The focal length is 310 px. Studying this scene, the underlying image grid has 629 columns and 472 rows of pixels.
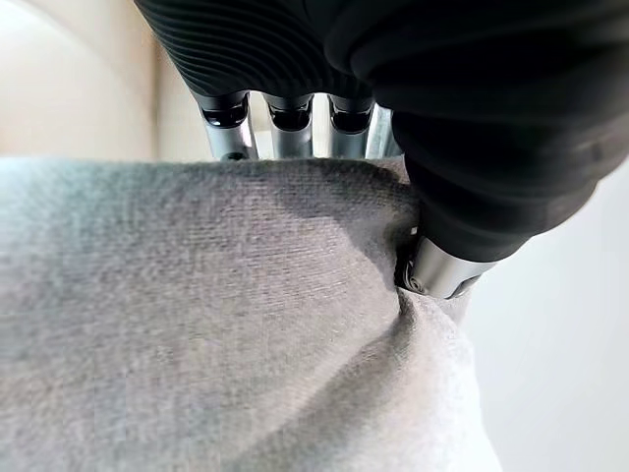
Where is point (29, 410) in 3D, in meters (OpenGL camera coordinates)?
(-0.069, -0.038, -0.071)

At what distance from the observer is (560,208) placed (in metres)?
0.06

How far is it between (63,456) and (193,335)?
0.136 ft

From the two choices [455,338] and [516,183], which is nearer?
[516,183]

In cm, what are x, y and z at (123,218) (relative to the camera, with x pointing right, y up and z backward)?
(-4.8, 0.8, -7.4)

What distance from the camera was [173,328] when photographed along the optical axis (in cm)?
8.1

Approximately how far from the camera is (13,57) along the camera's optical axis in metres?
0.30

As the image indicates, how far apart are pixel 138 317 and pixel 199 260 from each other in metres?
0.02

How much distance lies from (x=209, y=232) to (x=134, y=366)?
0.131ft

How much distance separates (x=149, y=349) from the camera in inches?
3.16

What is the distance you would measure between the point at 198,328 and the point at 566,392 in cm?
58.1

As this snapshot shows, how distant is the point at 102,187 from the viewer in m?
0.07

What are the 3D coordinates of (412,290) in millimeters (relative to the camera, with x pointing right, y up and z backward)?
(28, -12, -94)

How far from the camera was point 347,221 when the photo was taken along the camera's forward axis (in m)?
0.08

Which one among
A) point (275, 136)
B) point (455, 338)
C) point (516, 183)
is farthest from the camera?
point (275, 136)

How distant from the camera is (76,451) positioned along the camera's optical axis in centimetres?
7.5

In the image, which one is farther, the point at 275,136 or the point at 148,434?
the point at 275,136

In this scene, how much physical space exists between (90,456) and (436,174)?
108 millimetres

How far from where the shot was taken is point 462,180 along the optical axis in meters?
0.06

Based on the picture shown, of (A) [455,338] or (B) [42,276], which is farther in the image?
(A) [455,338]

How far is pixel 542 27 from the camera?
0.04m

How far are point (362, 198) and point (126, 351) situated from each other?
7.2cm

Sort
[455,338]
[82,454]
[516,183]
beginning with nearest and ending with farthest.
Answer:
[516,183]
[82,454]
[455,338]
